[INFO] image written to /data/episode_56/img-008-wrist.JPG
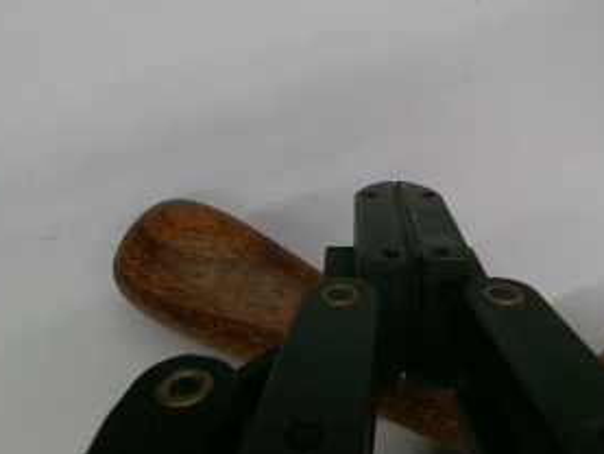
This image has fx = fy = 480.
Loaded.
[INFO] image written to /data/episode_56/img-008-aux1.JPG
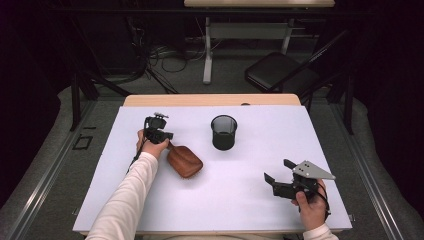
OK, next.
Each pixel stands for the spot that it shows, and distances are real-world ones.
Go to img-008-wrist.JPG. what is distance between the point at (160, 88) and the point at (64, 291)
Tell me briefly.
approx 0.064 metres
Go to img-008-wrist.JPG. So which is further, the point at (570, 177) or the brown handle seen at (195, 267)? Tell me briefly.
The point at (570, 177) is more distant.
